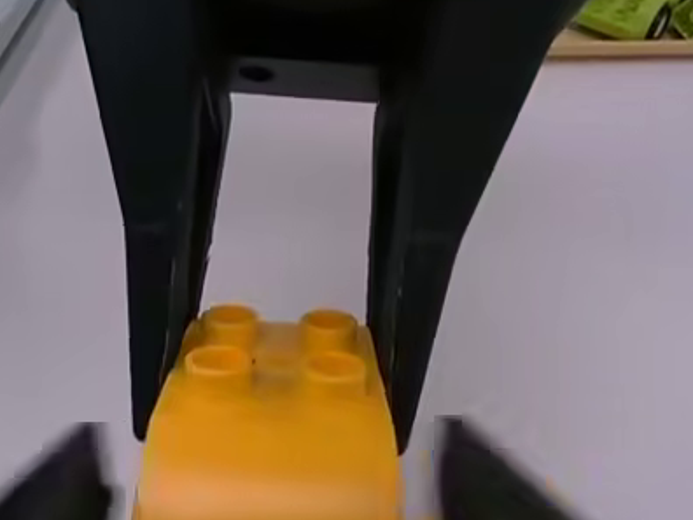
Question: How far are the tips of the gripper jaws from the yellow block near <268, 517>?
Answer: 1.4 centimeters.

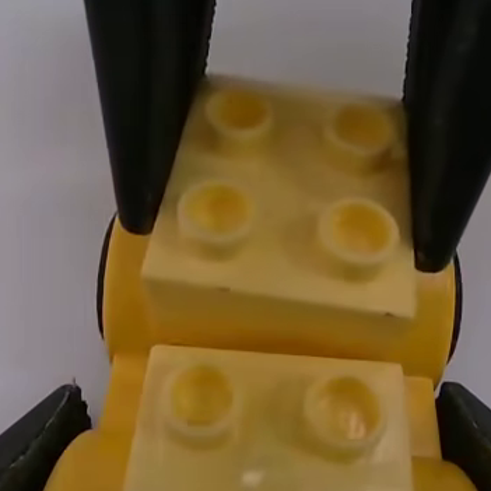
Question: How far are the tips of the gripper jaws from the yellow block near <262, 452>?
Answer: 3.9 centimeters.

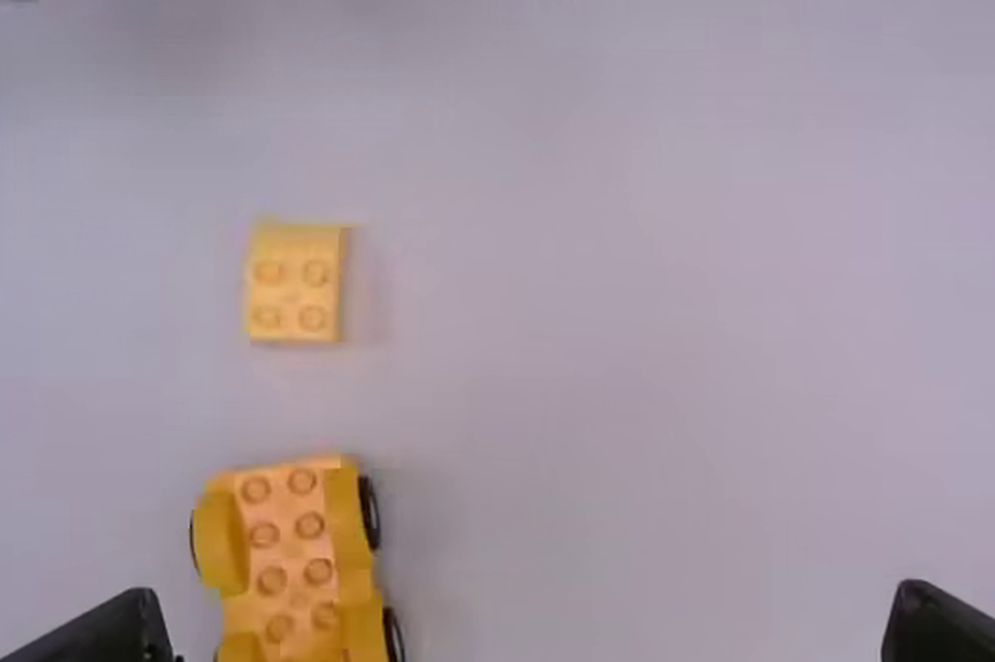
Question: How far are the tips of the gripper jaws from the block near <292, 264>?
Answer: 19.9 centimeters.

